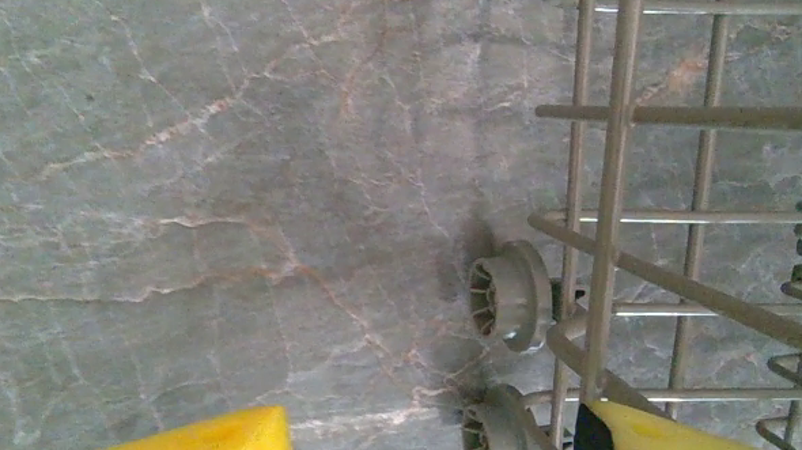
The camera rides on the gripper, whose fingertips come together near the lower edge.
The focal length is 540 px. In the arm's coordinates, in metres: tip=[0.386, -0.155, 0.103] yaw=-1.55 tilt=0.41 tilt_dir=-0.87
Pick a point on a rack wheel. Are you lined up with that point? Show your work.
Rack wheel: at (510, 283)
Where the gripper would land: (344, 289)
Error right in the image: about 0.043 m
Error up in the image: about 0.006 m
Image right, in the arm's axes = (cos(yaw), sin(yaw)) = (cos(-1.55), sin(-1.55)) = (0.021, -1.000)
Image up, in the arm's axes = (-sin(yaw), cos(yaw)) = (1.000, 0.021)
Move = error right * image right + error up * image up = 0.043 * (0.021, -1.000) + 0.006 * (1.000, 0.021) = (0.007, -0.043) m
Target = tip + move = (0.386, -0.155) + (0.007, -0.043) = (0.393, -0.198) m
Distance to move = sqrt(0.007^2 + (-0.043)^2) = 0.044 m
Lined up (within 0.02 m)? 0.044 >= 0.02, so no
